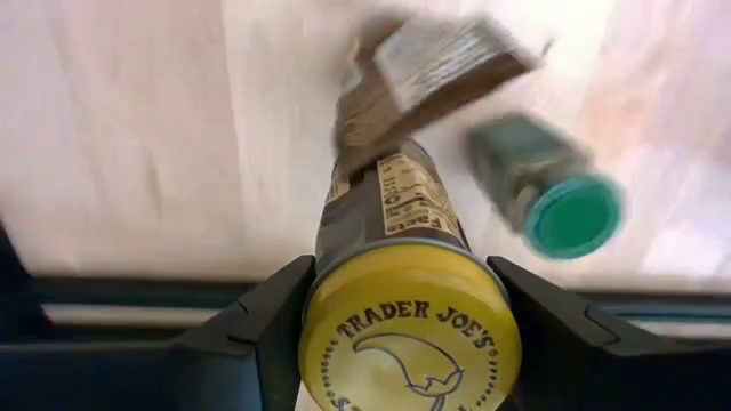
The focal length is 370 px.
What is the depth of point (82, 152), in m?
0.26
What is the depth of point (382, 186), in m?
0.11
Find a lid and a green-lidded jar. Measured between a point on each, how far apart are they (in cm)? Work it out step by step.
Lid: at (409, 344), depth ~ 7.3 cm
Green-lidded jar: at (556, 201), depth ~ 16.3 cm
Offset across the image ~ 8.1 cm
Depth offset = 16.3 - 7.3 = 9.0 cm
Straight-line distance = sqrt(offset across the image**2 + depth offset**2) = sqrt(8.1**2 + 9.0**2) = 12.1 cm
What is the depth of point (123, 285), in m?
0.30
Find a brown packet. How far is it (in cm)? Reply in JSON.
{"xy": [430, 63], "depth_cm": 15.0}
